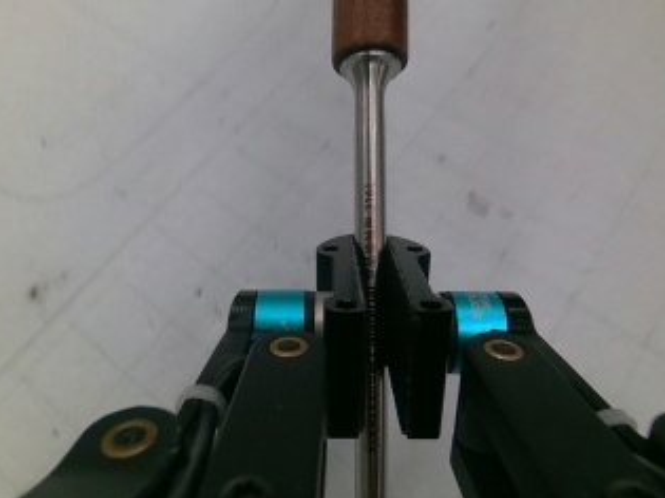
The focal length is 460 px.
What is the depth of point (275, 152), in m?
0.16
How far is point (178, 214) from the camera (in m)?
0.15
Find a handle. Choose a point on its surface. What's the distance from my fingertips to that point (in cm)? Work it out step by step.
Where the fingertips would meet: at (366, 279), depth ≈ 11.2 cm
Handle: at (368, 32), depth ≈ 9.2 cm
Forward = object depth - fingertip depth = 9.2 - 11.2 = -2.0 cm
Right of the fingertips ≈ -0.2 cm
Down from the fingertips ≈ -5.1 cm
Straight-line distance = √(forward² + right² + down²) = √((-2.0)² + (-0.2)² + (-5.1)²) = 5.5 cm
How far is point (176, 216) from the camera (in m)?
0.15
